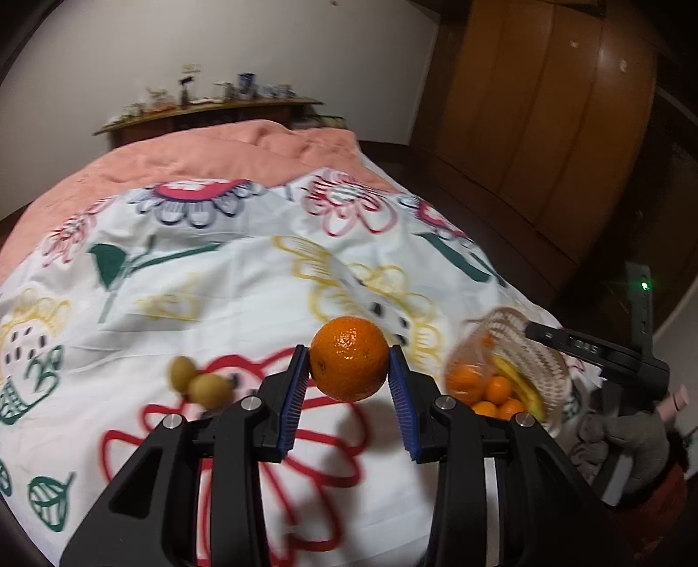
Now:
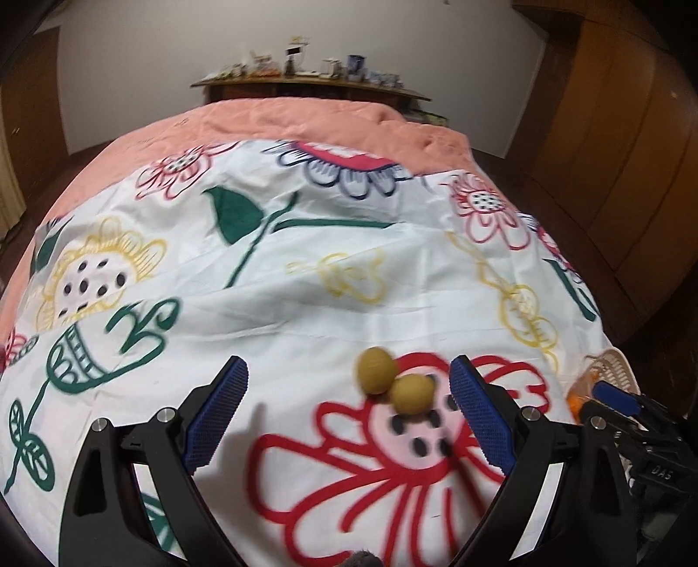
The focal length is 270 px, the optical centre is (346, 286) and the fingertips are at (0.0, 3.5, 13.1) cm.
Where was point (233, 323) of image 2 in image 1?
[93, 356]
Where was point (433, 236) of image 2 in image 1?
[253, 246]
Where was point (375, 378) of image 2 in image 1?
[179, 383]
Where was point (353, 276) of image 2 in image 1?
[169, 301]
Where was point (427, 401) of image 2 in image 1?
[220, 396]
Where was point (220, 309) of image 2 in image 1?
[82, 347]
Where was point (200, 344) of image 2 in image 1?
[77, 375]
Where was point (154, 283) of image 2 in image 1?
[60, 338]
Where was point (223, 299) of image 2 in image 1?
[83, 339]
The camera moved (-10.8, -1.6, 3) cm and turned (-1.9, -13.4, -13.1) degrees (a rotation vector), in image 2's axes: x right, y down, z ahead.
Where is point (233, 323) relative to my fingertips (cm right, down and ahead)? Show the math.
Match in image 1: (93, 356)
Lens distortion: too large to triangulate
Depth ≈ 15.5 cm
Right of the camera ≈ -7.0 cm
Down from the camera ≈ 2.3 cm
Offset = (right, down, depth) - fingertips = (-7.0, 2.3, 15.5) - (0.0, 3.5, 13.1) = (-7.0, -1.2, 2.4) cm
Is that point where the fingertips would close? no
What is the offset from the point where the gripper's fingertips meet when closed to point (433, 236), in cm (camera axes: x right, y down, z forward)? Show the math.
Match in image 1: (253, 246)
Lens distortion: too large to triangulate
Depth ≈ 25.7 cm
Right of the camera ≈ 8.7 cm
Down from the camera ≈ -5.0 cm
Offset = (right, down, depth) - fingertips = (8.7, -5.0, 25.7) - (0.0, 3.5, 13.1) = (8.7, -8.5, 12.6) cm
Is that point where the fingertips would close? no
